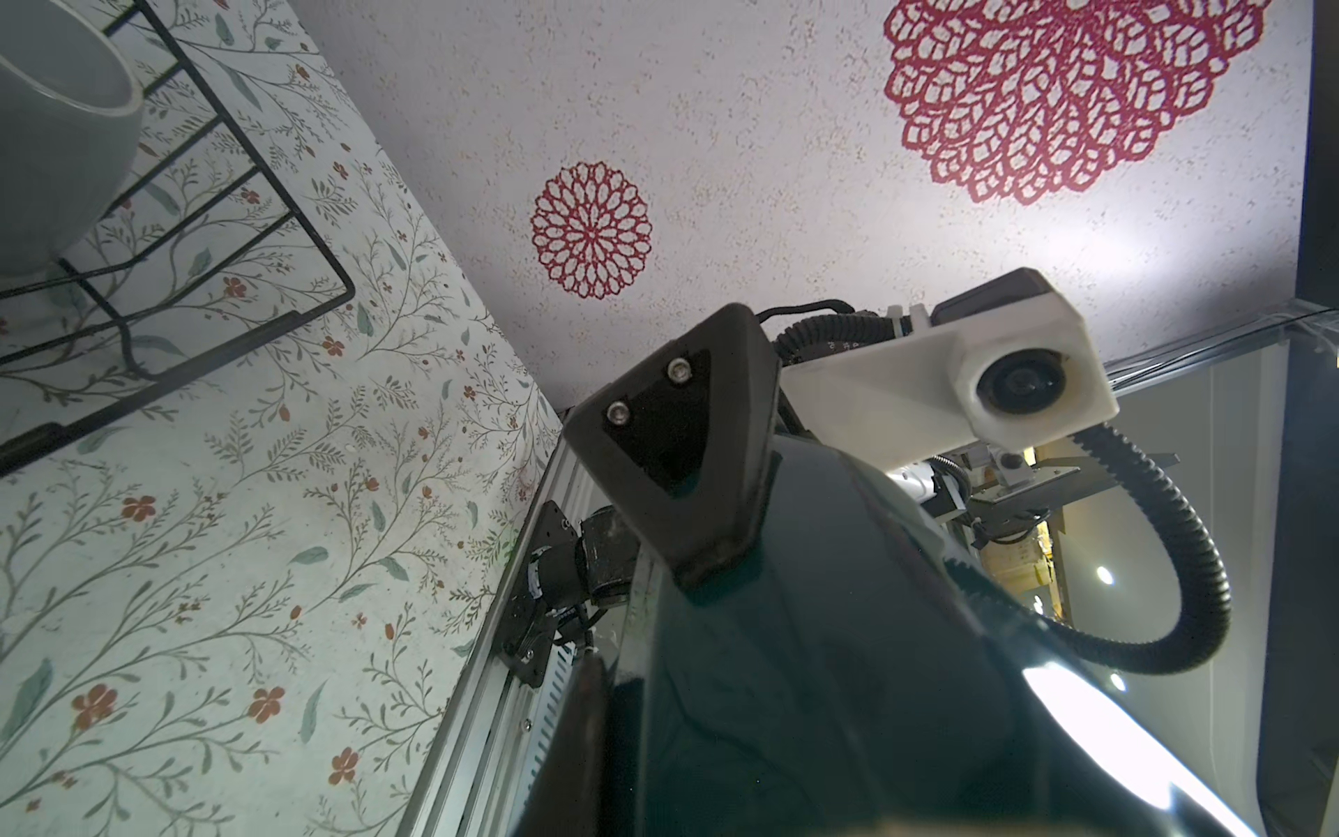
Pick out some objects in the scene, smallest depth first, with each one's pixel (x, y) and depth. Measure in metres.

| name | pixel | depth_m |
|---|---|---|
| red round doily | [1024, 100] | 0.526 |
| red round doily | [591, 227] | 0.646 |

